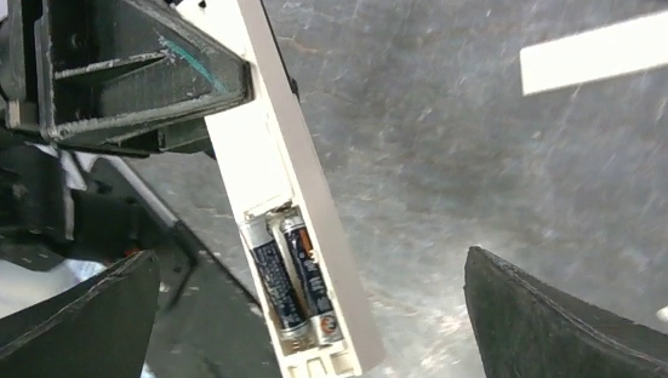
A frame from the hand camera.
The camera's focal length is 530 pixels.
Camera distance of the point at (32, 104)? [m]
0.196
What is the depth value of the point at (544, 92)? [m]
0.306
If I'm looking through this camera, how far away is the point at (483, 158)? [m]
0.318
